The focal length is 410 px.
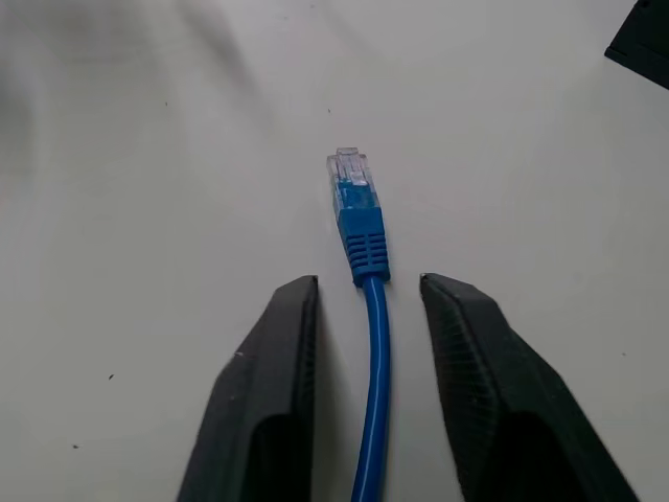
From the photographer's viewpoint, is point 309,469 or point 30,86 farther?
point 30,86

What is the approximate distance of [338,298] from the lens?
10.4 centimetres

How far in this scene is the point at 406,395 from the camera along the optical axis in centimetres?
9.0

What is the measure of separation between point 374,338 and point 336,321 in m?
0.011

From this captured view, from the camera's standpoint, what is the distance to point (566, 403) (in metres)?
0.061

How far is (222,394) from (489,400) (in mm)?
40

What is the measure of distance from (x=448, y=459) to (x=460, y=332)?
0.030 m

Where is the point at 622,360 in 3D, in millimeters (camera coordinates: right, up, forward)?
(72, -27, 100)

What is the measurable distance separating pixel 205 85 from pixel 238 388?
127 millimetres

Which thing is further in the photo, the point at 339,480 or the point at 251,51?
the point at 251,51

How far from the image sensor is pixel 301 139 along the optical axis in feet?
0.456

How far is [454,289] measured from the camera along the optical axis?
0.087 meters

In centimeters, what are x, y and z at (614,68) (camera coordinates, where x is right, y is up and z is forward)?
(12.8, 8.2, 18.3)

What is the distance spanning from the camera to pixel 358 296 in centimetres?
10.5

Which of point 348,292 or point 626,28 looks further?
point 626,28

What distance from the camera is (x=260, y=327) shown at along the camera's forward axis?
74 millimetres

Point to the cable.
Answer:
(373,344)

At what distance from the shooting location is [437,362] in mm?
91
